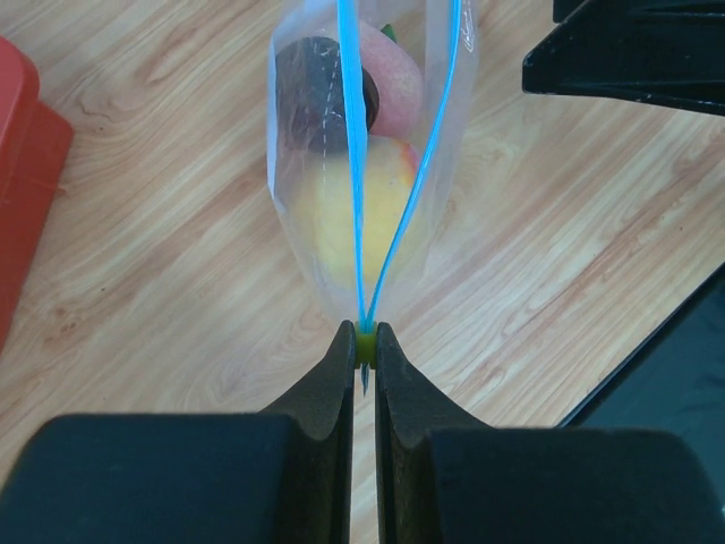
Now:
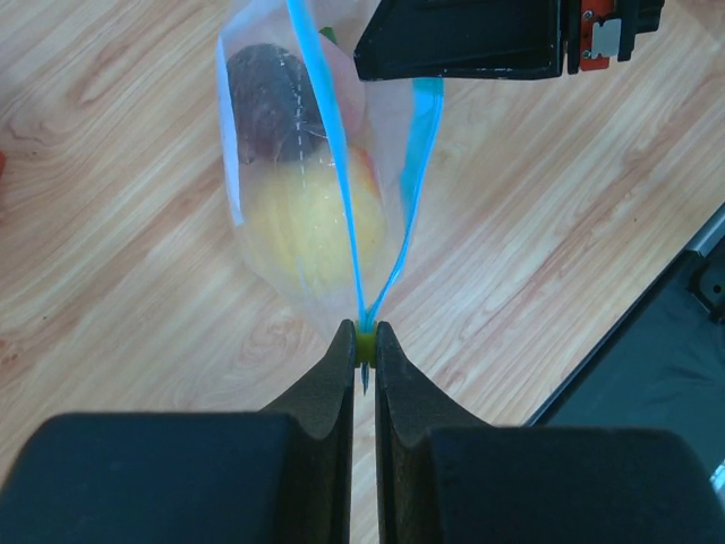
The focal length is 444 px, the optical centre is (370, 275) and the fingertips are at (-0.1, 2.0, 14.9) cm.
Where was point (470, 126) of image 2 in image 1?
[524, 126]
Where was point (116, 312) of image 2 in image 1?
[171, 288]
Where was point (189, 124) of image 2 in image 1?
[253, 107]
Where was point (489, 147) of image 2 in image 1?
[542, 149]
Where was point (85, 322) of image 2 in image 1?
[141, 296]
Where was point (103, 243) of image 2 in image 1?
[163, 219]
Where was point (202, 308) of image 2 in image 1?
[253, 290]
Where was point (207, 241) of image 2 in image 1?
[263, 225]
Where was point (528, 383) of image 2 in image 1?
[565, 383]
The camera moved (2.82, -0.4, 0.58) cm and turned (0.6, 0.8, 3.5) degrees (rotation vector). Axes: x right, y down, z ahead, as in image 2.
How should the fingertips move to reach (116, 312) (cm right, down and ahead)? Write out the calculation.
In image 1: (171, 288)
Lens distortion: small
Without the rotation = (171, 288) rotated by (-0.6, -0.8, -3.5) degrees = (165, 305)
Parallax in x = 165 - 116 = 49 px
Pixels from centre = 165 - 370 = -205 px
Depth = (focal length * move right - pixels from centre * move ahead) / parallax = (444 * 2.82 - (-205) * 0.58) / 49 = (1252.08 - (-118.9)) / 49 = 1370.98 / 49 = 28.0 cm
Right of the camera: about -16.2 cm
Down from the camera: about 2.4 cm
Offset = (right, down, depth) - fingertips = (-16.2, 2.4, 28.0) - (-0.1, 2.0, 14.9) = (-16.1, 0.4, 13.1) cm
Is that point where the fingertips would close? no
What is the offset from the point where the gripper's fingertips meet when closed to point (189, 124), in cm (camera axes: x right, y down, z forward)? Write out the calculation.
In image 1: (253, 107)
Lens distortion: small
Without the rotation = (253, 107) rotated by (-0.6, -0.8, -3.5) degrees = (237, 119)
Parallax in x = 237 - 189 = 48 px
Pixels from centre = 237 - 370 = -133 px
Depth = (focal length * move right - pixels from centre * move ahead) / parallax = (444 * 2.82 - (-133) * 0.58) / 48 = (1252.08 - (-77.14)) / 48 = 1329.22 / 48 = 27.7 cm
Right of the camera = (x - centre x) * depth / focal length = (189 - 370) * 27.7 / 444 = -11.3 cm
Down from the camera = (y - centre y) * depth / focal length = (124 - 275) * 27.7 / 444 = -9.4 cm
Offset = (right, down, depth) - fingertips = (-11.3, -9.4, 27.7) - (-0.1, 2.0, 14.9) = (-11.2, -11.4, 12.8) cm
Is that point where the fingertips would close? no
